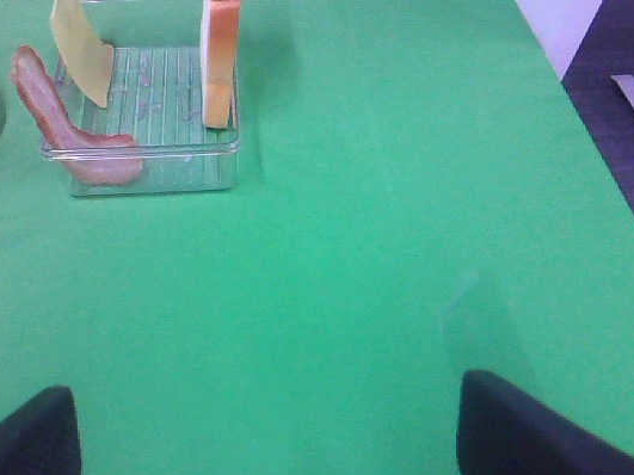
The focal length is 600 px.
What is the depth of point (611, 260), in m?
0.405
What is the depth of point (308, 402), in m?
0.349
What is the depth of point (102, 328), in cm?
37.6
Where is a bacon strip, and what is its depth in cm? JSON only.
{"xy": [37, 90], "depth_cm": 39.1}
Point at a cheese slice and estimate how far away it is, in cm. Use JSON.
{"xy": [87, 59], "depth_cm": 47.9}
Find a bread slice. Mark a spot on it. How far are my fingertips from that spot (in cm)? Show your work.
Where the fingertips would meet: at (259, 419), depth ≈ 12.0 cm
Bread slice: at (220, 20), depth ≈ 38.9 cm
Ahead = object depth - fingertip depth = 38.9 - 12.0 = 26.9 cm
Right of the fingertips ≈ -2.5 cm
Down from the fingertips ≈ -18.9 cm
Distance = √(ahead² + right² + down²) = √(26.9² + (-2.5)² + (-18.9)²) = 33.0 cm
